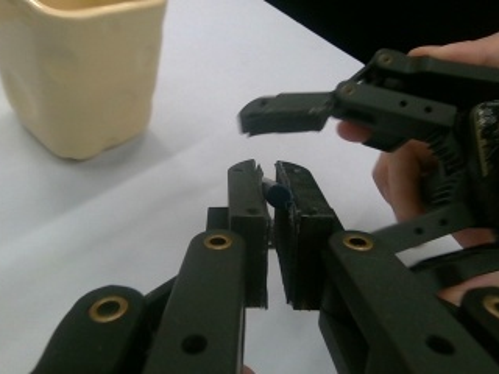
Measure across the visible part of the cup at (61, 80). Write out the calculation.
Actual size: about 9.8 cm
Endpoints: (2, 80), (155, 80)
Apparent size = 155 - 2 = 153 px
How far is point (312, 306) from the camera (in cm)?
8.7
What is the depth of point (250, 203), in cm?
8.8
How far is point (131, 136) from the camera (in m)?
0.266
